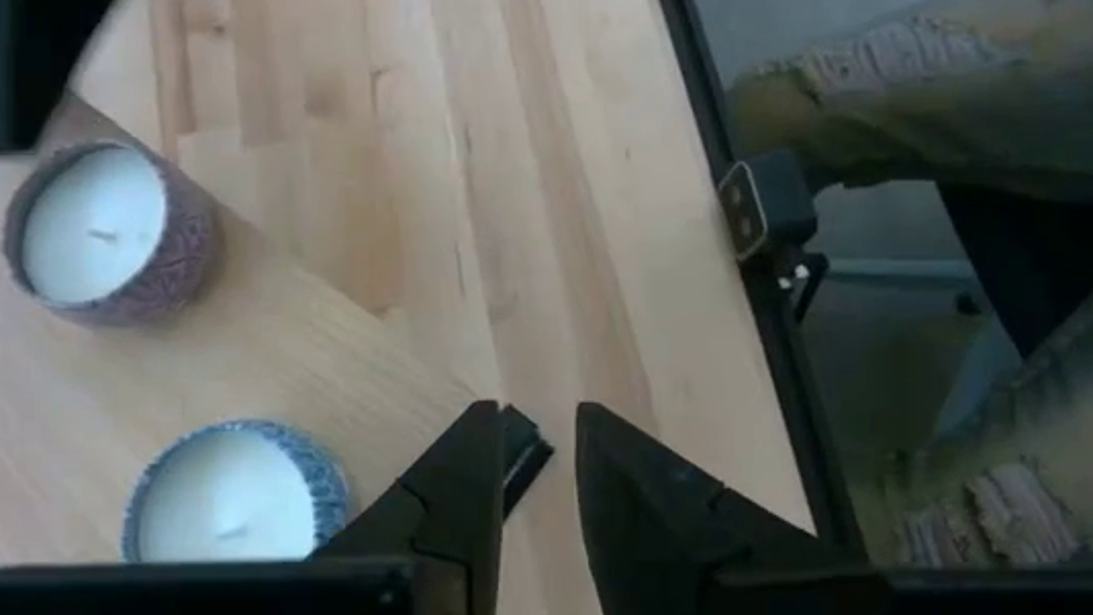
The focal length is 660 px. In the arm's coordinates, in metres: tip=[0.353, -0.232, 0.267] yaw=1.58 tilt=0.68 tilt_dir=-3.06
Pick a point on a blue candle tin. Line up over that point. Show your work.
Blue candle tin: pixel (229, 503)
Going straight down, the gripper lands at: (532, 503)
Gap right in the image ≈ -0.085 m
Gap up in the image ≈ -0.008 m
Image right, in the arm's axes = (cos(yaw), sin(yaw)) = (cos(1.58), sin(1.58)) = (-0.009, 1.000)
Image up, in the arm's axes = (-sin(yaw), cos(yaw)) = (-1.000, -0.009)
Move = gap right · image right + gap up · image up = -0.085 · (-0.009, 1.000) + (-0.008) · (-1.000, -0.009) = (0.009, -0.085) m
Goal = tip + move = (0.353, -0.232) + (0.009, -0.085) = (0.362, -0.317) m
Distance to move = √(0.009² + (-0.085)²) = 0.085 m
Already lined up (within 0.02 m)? 0.085 ≥ 0.02, so no
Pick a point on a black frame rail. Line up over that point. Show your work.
Black frame rail: pixel (779, 332)
Going straight down, the gripper lands at: (532, 503)
Gap right in the image ≈ 0.132 m
Gap up in the image ≈ 0.086 m
Image right, in the arm's axes = (cos(yaw), sin(yaw)) = (cos(1.58), sin(1.58)) = (-0.009, 1.000)
Image up, in the arm's axes = (-sin(yaw), cos(yaw)) = (-1.000, -0.009)
Move = gap right · image right + gap up · image up = 0.132 · (-0.009, 1.000) + 0.086 · (-1.000, -0.009) = (-0.087, 0.131) m
Goal = tip + move = (0.353, -0.232) + (-0.087, 0.131) = (0.266, -0.101) m
Distance to move = √((-0.087)² + 0.131²) = 0.157 m
Already lined up (within 0.02 m)? 0.157 ≥ 0.02, so no
